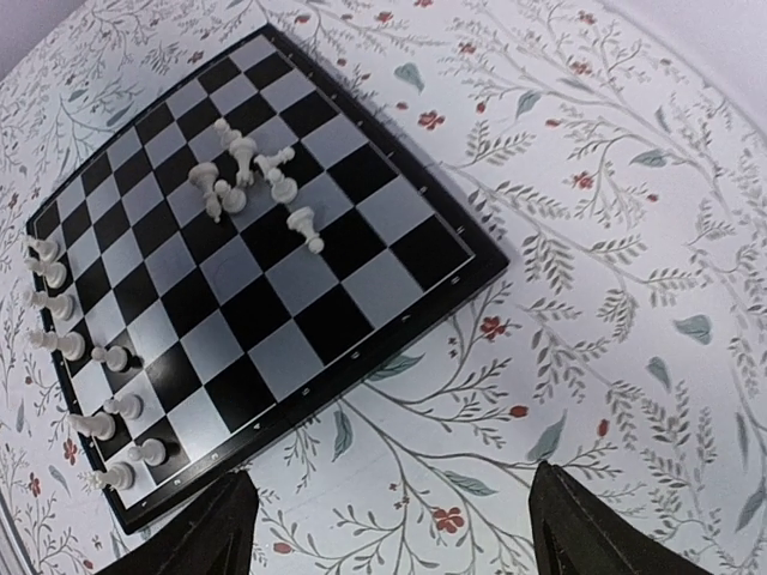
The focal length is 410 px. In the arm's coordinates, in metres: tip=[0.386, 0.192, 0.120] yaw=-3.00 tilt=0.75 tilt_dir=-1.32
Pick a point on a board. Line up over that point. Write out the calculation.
Board: at (325, 312)
Spot straight below the gripper: (412, 449)
Error right in the image ≈ -0.042 m
Error up in the image ≈ 0.072 m
Image right, in the arm's axes = (cos(yaw), sin(yaw)) = (cos(-3.00), sin(-3.00)) = (-0.990, -0.141)
Image up, in the arm's axes = (-sin(yaw), cos(yaw)) = (0.141, -0.990)
Move = error right · image right + error up · image up = -0.042 · (-0.990, -0.141) + 0.072 · (0.141, -0.990) = (0.052, -0.065) m
New position = tip + move = (0.386, 0.192) + (0.052, -0.065) = (0.438, 0.127) m
Length of the move = √(0.052² + (-0.065)²) = 0.083 m
Lined up to begin with (within 0.02 m)? 0.083 ≥ 0.02, so no
